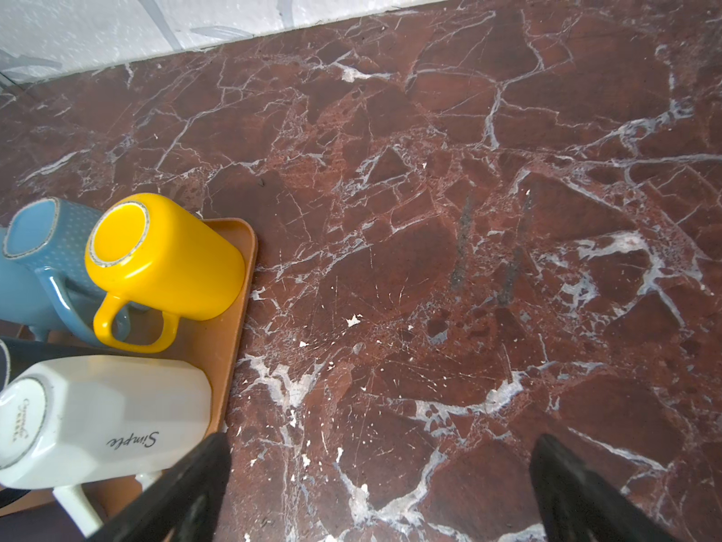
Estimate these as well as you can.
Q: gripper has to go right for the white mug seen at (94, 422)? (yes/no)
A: No
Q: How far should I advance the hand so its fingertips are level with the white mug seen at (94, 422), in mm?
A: 65 millimeters
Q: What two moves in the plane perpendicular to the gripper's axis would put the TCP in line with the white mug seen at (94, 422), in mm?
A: Left: 166 millimeters, down: 69 millimeters
